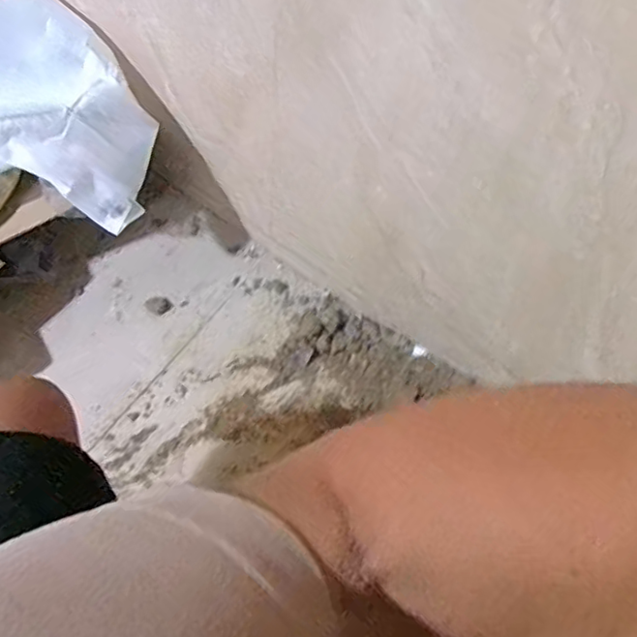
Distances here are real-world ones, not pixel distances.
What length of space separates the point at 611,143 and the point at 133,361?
643 millimetres

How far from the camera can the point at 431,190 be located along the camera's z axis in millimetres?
641

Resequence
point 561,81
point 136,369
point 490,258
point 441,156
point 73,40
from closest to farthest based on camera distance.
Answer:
point 561,81 → point 441,156 → point 490,258 → point 73,40 → point 136,369

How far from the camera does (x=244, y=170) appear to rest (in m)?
0.869

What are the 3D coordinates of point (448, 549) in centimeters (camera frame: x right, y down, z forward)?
(3.7, 6.6, 19.1)

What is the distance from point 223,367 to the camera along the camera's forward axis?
0.876 m

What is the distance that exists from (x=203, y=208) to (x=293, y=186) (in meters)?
0.179

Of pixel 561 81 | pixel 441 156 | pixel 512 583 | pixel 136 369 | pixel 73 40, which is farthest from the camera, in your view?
pixel 136 369

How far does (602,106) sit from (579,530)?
38.4 centimetres

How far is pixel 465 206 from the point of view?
0.632 metres

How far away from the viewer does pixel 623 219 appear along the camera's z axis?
53.0cm

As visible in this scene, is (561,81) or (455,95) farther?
(455,95)

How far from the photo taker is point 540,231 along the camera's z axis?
0.594 m

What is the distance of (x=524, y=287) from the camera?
2.141 ft

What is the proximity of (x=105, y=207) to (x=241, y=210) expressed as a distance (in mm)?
238

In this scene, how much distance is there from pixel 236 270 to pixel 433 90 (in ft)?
1.533

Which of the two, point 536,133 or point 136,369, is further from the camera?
point 136,369

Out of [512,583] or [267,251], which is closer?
[512,583]

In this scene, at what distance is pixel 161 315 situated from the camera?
0.894 m

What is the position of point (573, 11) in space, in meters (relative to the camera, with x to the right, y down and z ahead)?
(0.172, -0.208, 0.421)

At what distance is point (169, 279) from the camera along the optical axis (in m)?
0.912

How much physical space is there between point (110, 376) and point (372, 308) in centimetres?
37.3

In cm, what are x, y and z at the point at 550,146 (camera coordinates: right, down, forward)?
(19.0, -14.2, 52.1)
